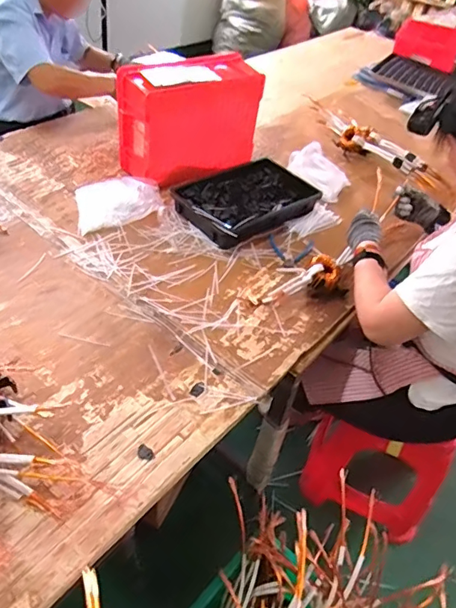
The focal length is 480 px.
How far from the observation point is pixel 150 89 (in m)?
1.206

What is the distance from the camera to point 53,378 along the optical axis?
90.9cm

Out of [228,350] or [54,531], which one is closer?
[54,531]

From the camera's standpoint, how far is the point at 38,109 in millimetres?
1661

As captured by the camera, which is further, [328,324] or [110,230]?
[110,230]

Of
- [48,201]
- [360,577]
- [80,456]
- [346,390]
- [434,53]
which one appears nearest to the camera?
[80,456]

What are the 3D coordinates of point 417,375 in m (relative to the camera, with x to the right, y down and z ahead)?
(0.431, 0.162, 1.096)

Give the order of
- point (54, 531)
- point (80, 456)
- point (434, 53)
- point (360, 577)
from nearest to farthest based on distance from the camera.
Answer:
point (54, 531) < point (80, 456) < point (360, 577) < point (434, 53)

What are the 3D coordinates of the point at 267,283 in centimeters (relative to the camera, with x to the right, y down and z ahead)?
(9.5, -5.0, 115.4)

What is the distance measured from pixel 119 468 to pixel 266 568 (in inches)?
18.30

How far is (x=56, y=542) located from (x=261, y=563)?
1.677 feet

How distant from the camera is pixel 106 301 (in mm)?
1053

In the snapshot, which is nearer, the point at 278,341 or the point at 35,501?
the point at 35,501

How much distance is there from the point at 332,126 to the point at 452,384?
101.1 centimetres

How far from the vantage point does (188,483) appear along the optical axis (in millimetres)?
1494

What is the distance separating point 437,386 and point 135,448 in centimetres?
68.1

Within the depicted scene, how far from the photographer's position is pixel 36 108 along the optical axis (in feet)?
5.425

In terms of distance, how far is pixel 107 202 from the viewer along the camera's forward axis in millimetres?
1266

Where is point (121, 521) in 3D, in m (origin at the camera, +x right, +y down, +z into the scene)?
(-0.162, 0.332, 0.734)

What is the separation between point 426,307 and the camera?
0.915 m

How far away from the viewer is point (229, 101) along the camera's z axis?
1339 mm

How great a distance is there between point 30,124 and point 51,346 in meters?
1.038

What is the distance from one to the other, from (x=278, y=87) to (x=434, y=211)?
1261 mm
